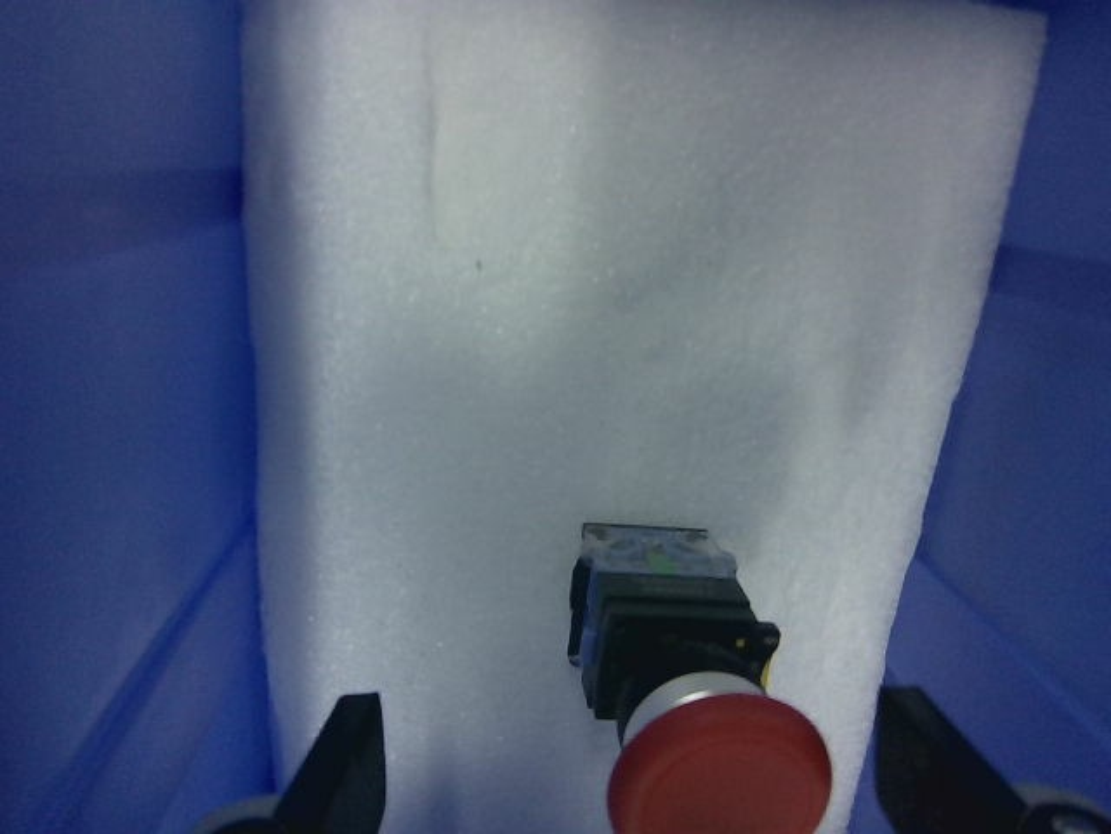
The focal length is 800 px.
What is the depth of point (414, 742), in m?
0.215
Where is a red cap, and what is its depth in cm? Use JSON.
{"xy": [716, 772], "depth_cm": 13.0}
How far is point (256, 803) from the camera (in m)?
0.209
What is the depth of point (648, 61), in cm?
17.1
